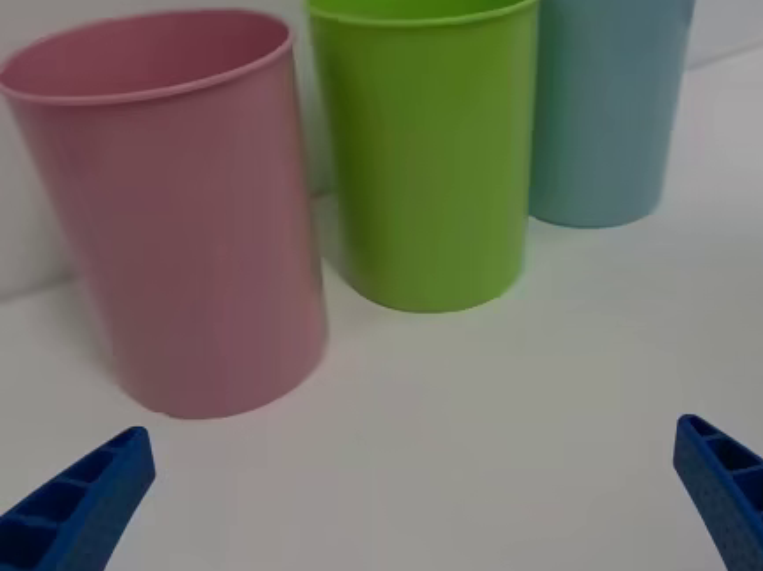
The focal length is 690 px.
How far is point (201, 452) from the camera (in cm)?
42.5
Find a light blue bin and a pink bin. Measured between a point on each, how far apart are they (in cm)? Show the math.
Light blue bin: at (612, 41), depth ≈ 51.0 cm
Pink bin: at (180, 178), depth ≈ 35.0 cm
Gap across the image ≈ 28.8 cm
Depth gap = 51.0 − 35.0 = 16.0 cm
Distance = √(gap across the image² + depth gap²) = √(28.8² + 16.0²) = 32.9 cm
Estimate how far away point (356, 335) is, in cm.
50.9
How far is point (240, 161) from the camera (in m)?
0.364
